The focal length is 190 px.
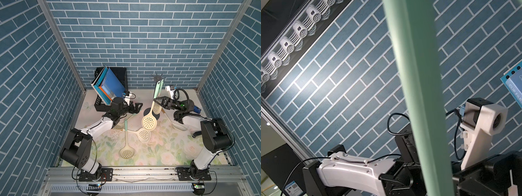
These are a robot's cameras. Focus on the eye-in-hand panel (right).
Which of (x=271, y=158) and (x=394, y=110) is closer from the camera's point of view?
(x=394, y=110)

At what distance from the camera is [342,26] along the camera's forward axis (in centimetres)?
81.0

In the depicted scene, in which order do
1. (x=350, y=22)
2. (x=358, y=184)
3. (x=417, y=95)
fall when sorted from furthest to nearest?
(x=350, y=22)
(x=358, y=184)
(x=417, y=95)

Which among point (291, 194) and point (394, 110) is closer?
point (394, 110)

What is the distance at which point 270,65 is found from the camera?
2.992ft

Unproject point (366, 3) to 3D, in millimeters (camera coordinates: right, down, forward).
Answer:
(-70, -310, 775)

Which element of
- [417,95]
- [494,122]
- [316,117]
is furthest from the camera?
[316,117]

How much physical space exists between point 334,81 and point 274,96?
0.842ft

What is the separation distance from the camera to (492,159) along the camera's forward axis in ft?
0.721

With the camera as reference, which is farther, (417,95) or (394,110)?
(394,110)

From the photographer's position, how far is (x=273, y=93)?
36.43 inches

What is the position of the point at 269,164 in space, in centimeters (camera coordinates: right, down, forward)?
(-49.9, 27.7, 97.1)

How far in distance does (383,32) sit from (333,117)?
0.375 m

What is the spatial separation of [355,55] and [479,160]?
0.665 m

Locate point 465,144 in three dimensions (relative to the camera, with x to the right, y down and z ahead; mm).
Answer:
(103, 60, 245)

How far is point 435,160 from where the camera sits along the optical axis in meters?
0.057

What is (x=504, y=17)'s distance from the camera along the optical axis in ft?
2.085

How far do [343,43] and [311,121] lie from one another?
1.064 ft

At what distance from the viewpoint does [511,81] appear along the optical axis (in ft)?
1.171

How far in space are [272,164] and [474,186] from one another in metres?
1.003

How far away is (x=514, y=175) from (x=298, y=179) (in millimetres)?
984

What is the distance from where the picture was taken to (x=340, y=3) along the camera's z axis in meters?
0.802

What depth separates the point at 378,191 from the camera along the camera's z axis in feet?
1.147
